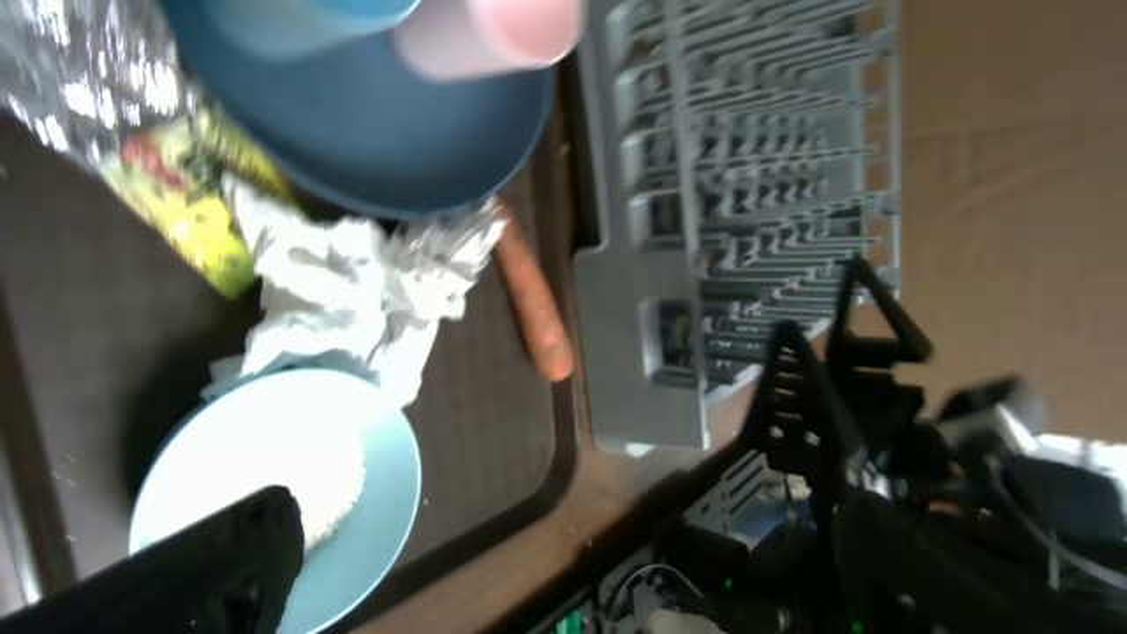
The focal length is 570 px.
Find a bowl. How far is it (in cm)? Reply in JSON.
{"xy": [294, 402], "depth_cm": 27.5}
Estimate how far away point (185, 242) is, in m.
0.238
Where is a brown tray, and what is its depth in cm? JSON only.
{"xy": [118, 326], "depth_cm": 23.3}
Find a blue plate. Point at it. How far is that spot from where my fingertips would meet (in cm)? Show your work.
Where the fingertips would meet: pixel (562, 520), depth ≈ 9.5 cm
Blue plate: pixel (400, 147), depth ≈ 31.9 cm
Ahead = object depth - fingertip depth = 31.9 - 9.5 = 22.4 cm
Right of the fingertips ≈ -9.3 cm
Down from the fingertips ≈ -12.9 cm
Distance = √(ahead² + right² + down²) = √(22.4² + (-9.3)² + (-12.9)²) = 27.5 cm
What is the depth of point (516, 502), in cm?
39.8
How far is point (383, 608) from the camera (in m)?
0.323
